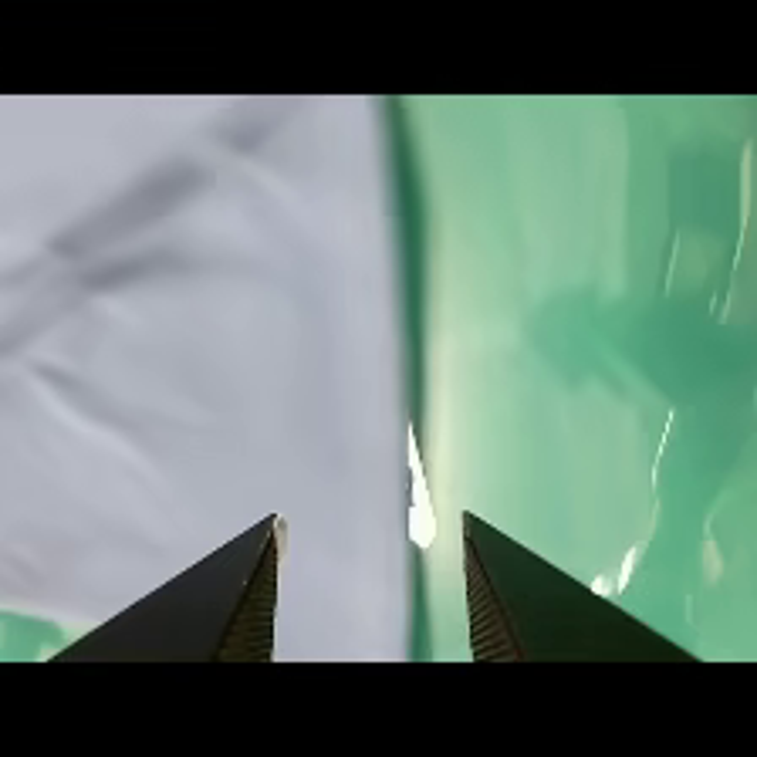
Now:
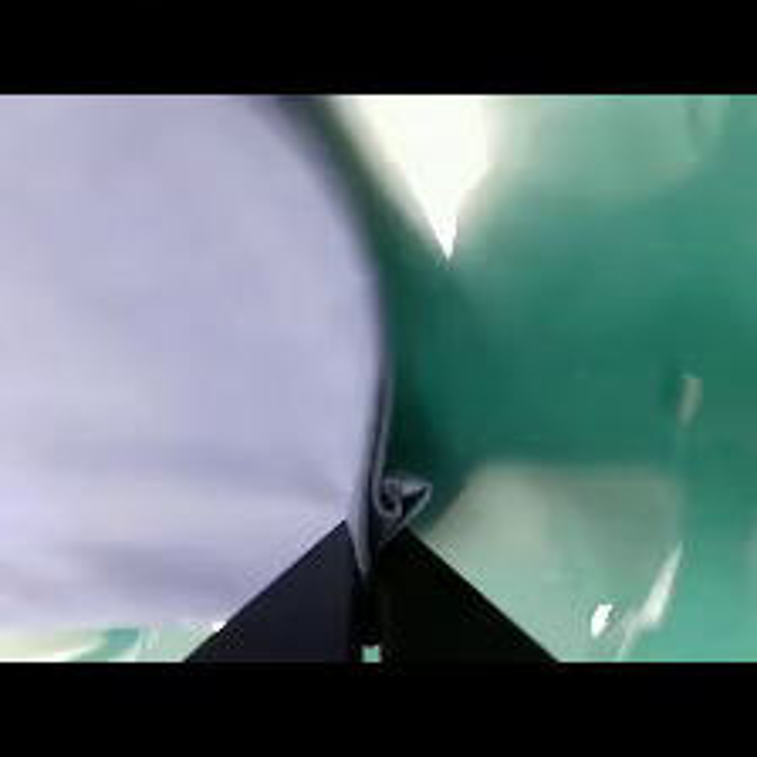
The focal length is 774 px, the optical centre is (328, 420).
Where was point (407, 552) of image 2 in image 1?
on the gripper
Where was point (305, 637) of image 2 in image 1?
on the gripper
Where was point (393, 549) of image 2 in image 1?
on the gripper
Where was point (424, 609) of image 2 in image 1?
on the gripper
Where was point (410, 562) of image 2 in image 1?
on the gripper
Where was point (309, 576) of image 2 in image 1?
on the gripper
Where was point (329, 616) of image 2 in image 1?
on the gripper
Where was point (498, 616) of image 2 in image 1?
on the gripper
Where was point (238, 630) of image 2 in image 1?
on the gripper
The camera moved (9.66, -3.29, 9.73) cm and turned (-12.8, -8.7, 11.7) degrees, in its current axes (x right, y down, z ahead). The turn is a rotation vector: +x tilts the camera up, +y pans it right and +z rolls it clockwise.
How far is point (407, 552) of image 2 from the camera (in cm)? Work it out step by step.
Match in image 1: it moves with the camera, so can't triangulate
Depth: about 14.1 cm
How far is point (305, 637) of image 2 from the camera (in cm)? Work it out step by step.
Match in image 1: it moves with the camera, so can't triangulate
Depth: about 11.0 cm
